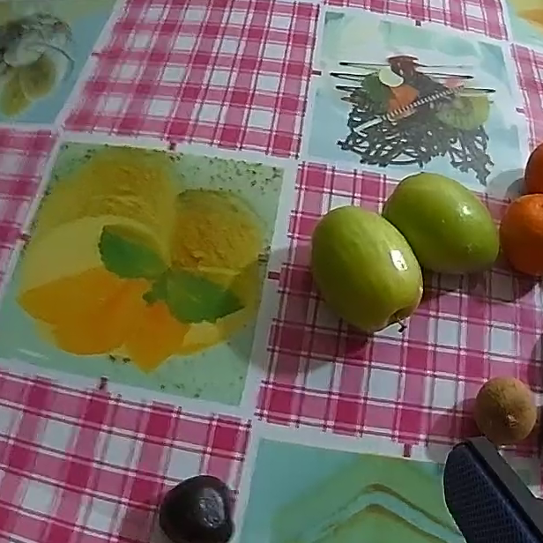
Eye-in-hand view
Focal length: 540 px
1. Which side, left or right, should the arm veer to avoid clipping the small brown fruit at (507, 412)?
left
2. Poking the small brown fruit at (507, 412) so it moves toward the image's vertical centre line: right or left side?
right
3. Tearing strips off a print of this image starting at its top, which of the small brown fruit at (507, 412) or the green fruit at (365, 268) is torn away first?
the green fruit
